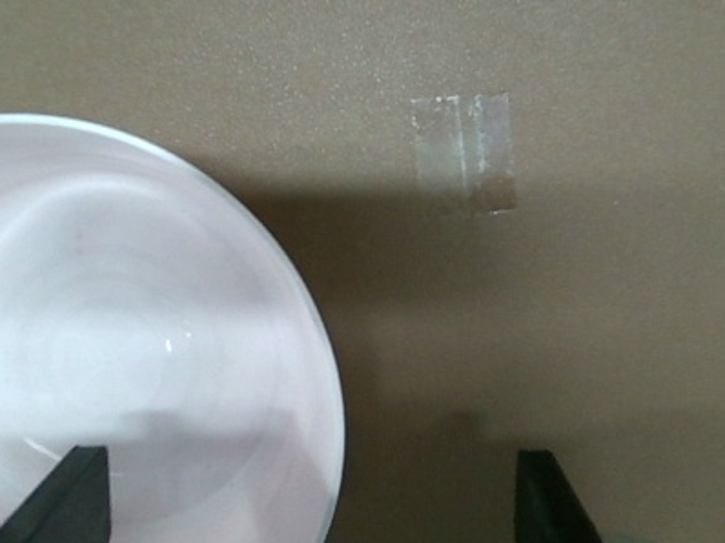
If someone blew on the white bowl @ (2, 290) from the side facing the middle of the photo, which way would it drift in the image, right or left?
left
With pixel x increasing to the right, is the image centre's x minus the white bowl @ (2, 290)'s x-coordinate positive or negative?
positive
